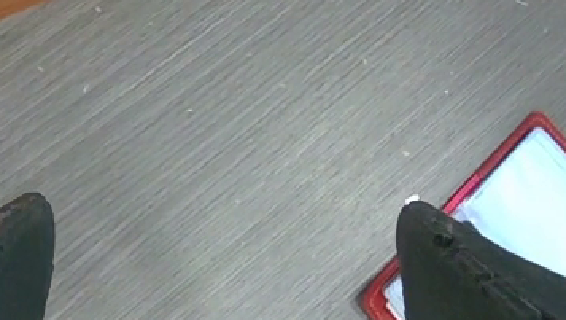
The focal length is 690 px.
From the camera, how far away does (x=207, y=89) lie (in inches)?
14.06

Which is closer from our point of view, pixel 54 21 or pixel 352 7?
pixel 54 21

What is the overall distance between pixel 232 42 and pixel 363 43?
74mm

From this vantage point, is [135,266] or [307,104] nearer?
[135,266]

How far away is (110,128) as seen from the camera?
1.118 ft

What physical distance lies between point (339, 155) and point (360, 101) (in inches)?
1.29

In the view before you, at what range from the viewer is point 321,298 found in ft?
1.189

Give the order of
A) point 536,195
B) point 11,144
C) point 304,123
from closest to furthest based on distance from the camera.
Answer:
point 11,144 → point 304,123 → point 536,195

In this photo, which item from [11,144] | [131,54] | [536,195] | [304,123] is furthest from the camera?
[536,195]

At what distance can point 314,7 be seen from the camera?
37.9cm

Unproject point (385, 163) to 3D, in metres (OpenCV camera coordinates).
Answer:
(0.055, 0.001, 0.381)

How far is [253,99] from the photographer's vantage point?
0.364 metres

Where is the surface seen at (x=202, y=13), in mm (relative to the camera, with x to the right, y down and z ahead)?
(-43, -78, 361)

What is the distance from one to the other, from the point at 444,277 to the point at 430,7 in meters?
0.307

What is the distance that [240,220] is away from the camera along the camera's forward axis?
1.164 feet

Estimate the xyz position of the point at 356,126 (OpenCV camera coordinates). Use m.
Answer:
(0.040, -0.019, 0.378)

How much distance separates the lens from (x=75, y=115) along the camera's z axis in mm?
337

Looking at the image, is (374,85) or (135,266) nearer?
(135,266)

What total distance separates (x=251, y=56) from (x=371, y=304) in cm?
14.4

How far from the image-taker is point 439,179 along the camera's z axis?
0.389m

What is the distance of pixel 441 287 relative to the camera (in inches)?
4.70

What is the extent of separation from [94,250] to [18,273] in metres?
0.217

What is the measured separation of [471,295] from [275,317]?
0.850 feet
